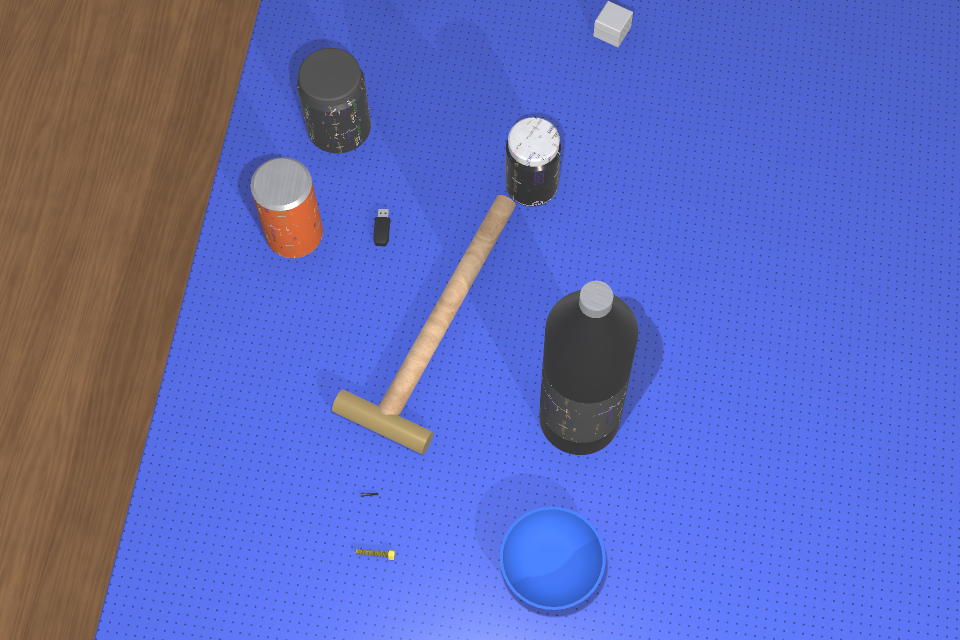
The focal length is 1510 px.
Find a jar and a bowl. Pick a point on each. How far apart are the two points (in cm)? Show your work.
Jar: pixel (334, 100), depth: about 167.4 cm
Bowl: pixel (552, 558), depth: about 157.3 cm
Offset across the image: about 54.6 cm
Depth offset = 167.4 - 157.3 = 10.1 cm
Total distance = sqrt(offset across the image^2 + depth offset^2) = sqrt(54.6^2 + 10.1^2) = 55.5 cm
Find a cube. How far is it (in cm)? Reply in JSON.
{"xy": [613, 24], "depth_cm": 180.9}
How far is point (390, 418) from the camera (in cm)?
161.5
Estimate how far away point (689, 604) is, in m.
1.556
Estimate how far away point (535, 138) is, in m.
1.661
